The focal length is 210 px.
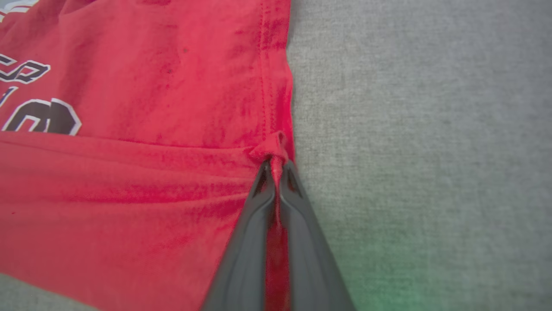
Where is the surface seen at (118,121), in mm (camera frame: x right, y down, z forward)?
(-91, -18, 121)

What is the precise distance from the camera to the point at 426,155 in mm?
91

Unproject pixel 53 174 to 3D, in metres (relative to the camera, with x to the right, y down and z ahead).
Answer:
(-0.126, 0.013, 0.114)

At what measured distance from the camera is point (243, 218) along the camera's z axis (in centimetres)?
7.0

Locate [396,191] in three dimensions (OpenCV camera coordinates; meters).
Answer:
(0.052, 0.017, 0.088)

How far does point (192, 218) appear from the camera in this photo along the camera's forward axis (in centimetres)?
9.8

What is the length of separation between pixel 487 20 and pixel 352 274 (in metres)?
0.156

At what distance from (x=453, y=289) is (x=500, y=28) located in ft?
0.454

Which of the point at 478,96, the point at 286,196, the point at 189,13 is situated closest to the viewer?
the point at 286,196

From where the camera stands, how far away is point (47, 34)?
0.168m

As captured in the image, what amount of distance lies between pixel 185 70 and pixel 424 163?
0.139 meters

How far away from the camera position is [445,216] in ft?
0.269

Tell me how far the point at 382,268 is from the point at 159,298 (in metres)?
0.094

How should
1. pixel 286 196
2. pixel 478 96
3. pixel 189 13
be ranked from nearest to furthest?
1. pixel 286 196
2. pixel 478 96
3. pixel 189 13

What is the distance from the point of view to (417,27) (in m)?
0.117

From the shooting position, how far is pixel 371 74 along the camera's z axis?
11.0 centimetres

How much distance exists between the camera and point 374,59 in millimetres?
113

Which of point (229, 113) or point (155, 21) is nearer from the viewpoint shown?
point (229, 113)

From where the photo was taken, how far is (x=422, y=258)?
3.10 inches

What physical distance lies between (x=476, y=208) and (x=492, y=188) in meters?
0.012

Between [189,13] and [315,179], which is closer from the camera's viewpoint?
[315,179]

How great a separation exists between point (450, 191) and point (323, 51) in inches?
3.68
